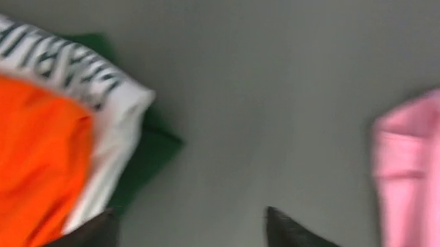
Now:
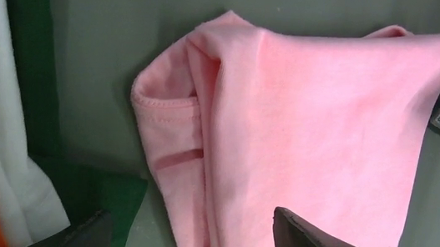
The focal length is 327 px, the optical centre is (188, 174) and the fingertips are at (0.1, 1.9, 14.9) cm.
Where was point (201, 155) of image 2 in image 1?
[421, 177]
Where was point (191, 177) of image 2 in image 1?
[408, 190]
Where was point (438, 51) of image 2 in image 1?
out of view
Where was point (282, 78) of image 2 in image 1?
out of view
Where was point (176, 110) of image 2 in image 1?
[403, 142]
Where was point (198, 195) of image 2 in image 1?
[411, 204]
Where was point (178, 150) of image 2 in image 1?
[401, 170]
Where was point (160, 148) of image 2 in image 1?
[387, 165]
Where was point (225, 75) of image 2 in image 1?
out of view
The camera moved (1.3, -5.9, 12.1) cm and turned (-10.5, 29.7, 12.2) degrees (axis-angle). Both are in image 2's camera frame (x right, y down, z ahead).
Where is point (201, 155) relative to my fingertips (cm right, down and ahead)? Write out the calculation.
Match in image 1: (421, 177)
Lens distortion: small
With the camera's turn undone = (421, 177) rotated by (10.5, -29.7, -12.2) degrees = (215, 95)
Disparity in y = 95 - 155 = -60 px
Pixels from centre = 95 - 174 = -79 px
Depth = (focal length × move down - pixels from centre × move ahead) / disparity = (327 × (-5.9) - (-79) × 12.1) / (-60) = (-1929.3 - (-955.9)) / (-60) = -973.4 / (-60) = 16.2 cm
Right of the camera = (x - centre x) × depth / focal length = (201 - 188) × 16.2 / 327 = 0.6 cm
Down from the camera = (y - centre y) × depth / focal length = (155 - 174) × 16.2 / 327 = -0.9 cm
Offset = (right, down, depth) - fingertips = (0.6, -0.9, 16.2) - (0.1, 1.9, 14.9) = (0.5, -2.8, 1.3) cm
Between the fingers? no
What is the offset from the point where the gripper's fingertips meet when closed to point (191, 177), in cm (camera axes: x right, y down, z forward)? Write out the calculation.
Match in image 1: (408, 190)
Lens distortion: small
With the camera's turn undone = (408, 190) rotated by (10.5, -29.7, -12.2) degrees = (207, 108)
Disparity in y = 108 - 177 = -69 px
Pixels from centre = 108 - 174 = -66 px
Depth = (focal length × move down - pixels from centre × move ahead) / disparity = (327 × (-5.9) - (-66) × 12.1) / (-69) = (-1929.3 - (-798.6)) / (-69) = -1130.7 / (-69) = 16.4 cm
Right of the camera = (x - centre x) × depth / focal length = (191 - 188) × 16.4 / 327 = 0.2 cm
Down from the camera = (y - centre y) × depth / focal length = (177 - 174) × 16.4 / 327 = 0.2 cm
Offset = (right, down, depth) - fingertips = (0.2, 0.2, 16.4) - (0.1, 1.9, 14.9) = (0.1, -1.7, 1.5) cm
Between the fingers? no
